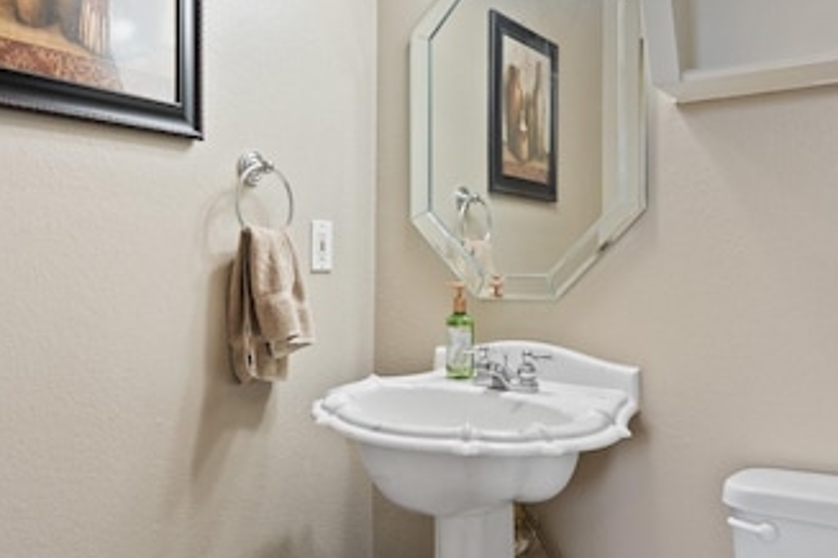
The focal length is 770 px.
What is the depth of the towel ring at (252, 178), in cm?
161.5
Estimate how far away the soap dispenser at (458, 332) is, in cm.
169.6
